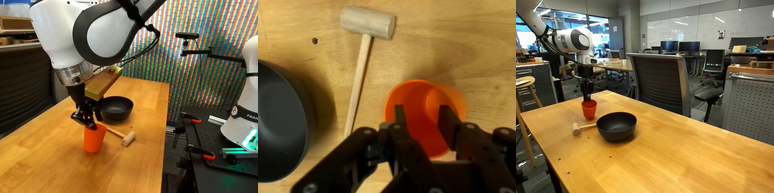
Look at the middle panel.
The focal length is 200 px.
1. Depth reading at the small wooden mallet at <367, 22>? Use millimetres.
Around 236 mm
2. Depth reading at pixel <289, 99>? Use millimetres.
Around 307 mm
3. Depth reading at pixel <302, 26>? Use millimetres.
Around 284 mm
